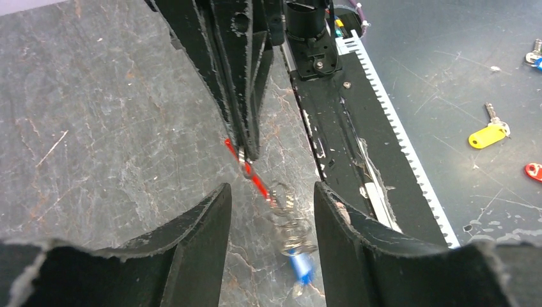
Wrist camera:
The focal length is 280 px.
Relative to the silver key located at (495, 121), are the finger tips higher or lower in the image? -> Lower
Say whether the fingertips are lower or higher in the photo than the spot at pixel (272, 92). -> Lower
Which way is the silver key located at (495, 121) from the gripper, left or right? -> Right
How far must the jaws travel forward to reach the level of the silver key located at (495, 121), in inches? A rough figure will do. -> 7 inches
